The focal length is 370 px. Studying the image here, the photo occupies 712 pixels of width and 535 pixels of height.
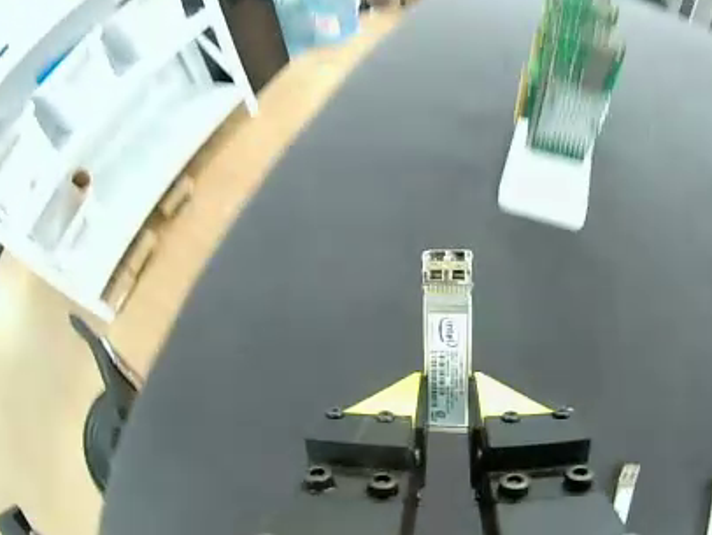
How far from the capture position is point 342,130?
374mm

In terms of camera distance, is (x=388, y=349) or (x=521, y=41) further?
(x=521, y=41)

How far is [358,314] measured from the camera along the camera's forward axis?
0.28 m

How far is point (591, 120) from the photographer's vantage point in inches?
8.41

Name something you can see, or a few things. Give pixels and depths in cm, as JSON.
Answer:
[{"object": "silver optical module", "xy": [448, 327], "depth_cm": 11.3}]

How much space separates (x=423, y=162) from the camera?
0.33m

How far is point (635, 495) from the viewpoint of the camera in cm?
16.5

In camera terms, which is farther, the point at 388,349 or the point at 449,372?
the point at 388,349

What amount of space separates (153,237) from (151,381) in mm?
1265

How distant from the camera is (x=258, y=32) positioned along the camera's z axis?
4.963ft

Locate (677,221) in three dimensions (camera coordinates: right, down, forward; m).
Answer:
(0.297, -0.038, 0.247)

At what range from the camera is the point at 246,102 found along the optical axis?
158.5cm

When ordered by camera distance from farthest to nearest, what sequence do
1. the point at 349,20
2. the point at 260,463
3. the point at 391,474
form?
1. the point at 349,20
2. the point at 260,463
3. the point at 391,474

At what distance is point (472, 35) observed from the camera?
1.408ft

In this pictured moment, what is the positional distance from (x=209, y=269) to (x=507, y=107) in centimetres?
34.8

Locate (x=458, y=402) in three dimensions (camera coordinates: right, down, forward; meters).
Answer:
(0.031, 0.044, 0.110)

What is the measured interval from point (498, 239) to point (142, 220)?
4.504ft

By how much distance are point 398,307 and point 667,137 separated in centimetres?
36.4
